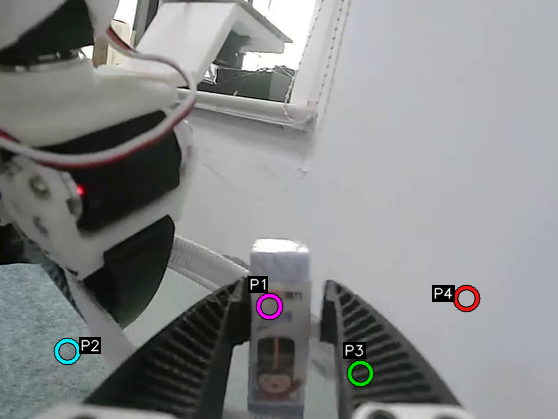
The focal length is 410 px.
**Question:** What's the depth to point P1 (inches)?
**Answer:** 4.8 inches.

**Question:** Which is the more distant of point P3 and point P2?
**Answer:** Point P2.

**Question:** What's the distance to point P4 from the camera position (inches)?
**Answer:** 15.1 inches.

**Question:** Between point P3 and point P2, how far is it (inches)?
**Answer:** 13.2 inches.

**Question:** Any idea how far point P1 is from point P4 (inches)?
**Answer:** 12.7 inches.

